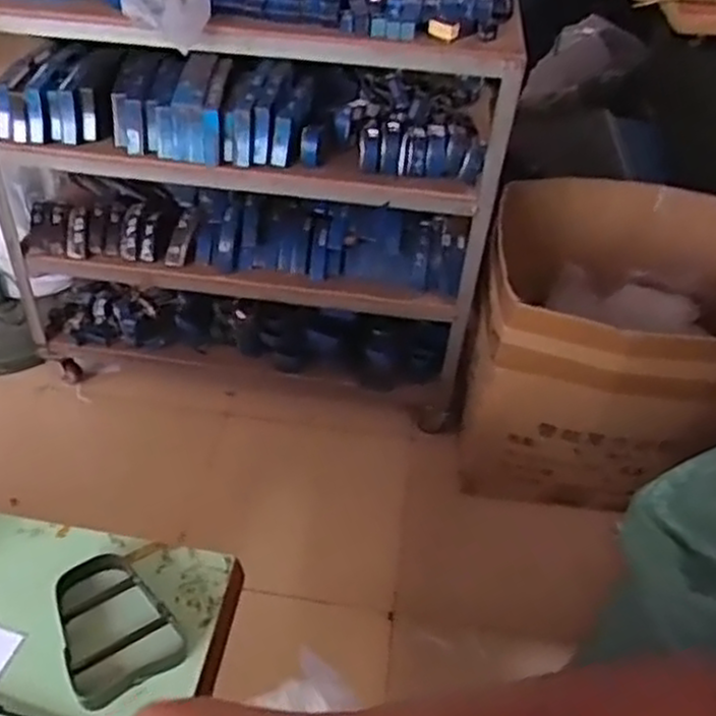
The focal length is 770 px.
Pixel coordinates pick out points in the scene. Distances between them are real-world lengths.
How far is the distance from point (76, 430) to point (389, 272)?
35.15 inches

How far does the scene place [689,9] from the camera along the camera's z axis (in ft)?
4.530

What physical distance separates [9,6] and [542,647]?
157.4cm

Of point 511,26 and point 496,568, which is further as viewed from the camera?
point 496,568

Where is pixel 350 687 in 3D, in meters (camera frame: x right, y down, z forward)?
(-0.016, 0.673, 1.570)

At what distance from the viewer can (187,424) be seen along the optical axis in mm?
1974

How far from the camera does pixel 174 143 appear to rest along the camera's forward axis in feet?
4.944

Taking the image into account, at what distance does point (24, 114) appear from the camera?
1.516 metres

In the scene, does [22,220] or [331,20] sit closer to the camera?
[331,20]

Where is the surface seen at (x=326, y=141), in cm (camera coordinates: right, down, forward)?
(-6.2, -43.1, 152.5)

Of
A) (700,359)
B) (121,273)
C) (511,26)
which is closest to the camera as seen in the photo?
(511,26)

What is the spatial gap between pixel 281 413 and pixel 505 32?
1055 millimetres

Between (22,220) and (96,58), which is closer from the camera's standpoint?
(96,58)

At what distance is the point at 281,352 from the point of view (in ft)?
6.461

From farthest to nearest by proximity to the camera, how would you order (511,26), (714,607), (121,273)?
(121,273), (511,26), (714,607)

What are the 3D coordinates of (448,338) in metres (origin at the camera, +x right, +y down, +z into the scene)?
(0.210, -0.046, 1.803)

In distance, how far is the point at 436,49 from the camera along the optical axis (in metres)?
1.305

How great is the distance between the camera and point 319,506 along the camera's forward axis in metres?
1.875

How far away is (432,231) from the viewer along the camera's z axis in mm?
1750

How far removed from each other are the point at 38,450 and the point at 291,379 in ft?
2.167

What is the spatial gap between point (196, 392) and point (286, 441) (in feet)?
0.906

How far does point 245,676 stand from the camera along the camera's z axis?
1.558m

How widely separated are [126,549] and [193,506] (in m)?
1.025
